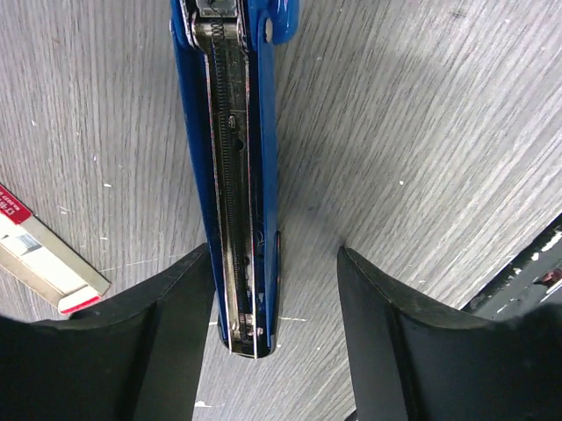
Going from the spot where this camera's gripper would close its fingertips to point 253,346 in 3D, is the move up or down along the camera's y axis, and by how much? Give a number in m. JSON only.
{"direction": "down", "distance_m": 0.043}

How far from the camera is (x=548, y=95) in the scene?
103 millimetres

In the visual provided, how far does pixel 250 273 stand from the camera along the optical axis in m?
0.13

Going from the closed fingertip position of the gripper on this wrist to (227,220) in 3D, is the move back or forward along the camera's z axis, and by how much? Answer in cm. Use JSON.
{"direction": "back", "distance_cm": 3.2}

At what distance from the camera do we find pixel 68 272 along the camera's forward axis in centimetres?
19.0

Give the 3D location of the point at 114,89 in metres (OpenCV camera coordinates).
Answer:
(-0.061, -0.045, 0.126)

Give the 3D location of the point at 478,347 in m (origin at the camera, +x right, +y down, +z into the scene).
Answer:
(0.026, 0.018, 0.044)

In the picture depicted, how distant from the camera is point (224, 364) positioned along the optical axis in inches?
8.86

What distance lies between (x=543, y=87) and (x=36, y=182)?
0.20m

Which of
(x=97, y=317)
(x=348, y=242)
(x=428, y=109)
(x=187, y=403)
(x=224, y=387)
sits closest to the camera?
(x=97, y=317)

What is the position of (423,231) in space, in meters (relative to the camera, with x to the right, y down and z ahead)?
(0.058, 0.008, 0.139)

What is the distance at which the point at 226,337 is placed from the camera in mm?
153

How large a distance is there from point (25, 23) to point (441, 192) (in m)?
0.16

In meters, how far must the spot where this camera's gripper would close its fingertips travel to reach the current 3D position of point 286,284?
0.03

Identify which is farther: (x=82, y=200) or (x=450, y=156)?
(x=82, y=200)

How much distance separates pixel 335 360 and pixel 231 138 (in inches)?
6.09

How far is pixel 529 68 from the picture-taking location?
100 millimetres

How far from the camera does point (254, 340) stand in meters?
0.15

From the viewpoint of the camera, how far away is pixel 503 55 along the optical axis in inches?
3.91

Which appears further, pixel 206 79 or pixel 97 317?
pixel 206 79

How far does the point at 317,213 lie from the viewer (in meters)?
0.14

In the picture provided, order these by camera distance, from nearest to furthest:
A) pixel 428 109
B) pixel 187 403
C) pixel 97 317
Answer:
pixel 97 317, pixel 187 403, pixel 428 109

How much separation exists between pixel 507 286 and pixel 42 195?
0.22 meters

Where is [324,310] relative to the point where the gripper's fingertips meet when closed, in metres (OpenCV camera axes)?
(0.025, 0.034, 0.028)

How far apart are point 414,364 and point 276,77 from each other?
0.09m
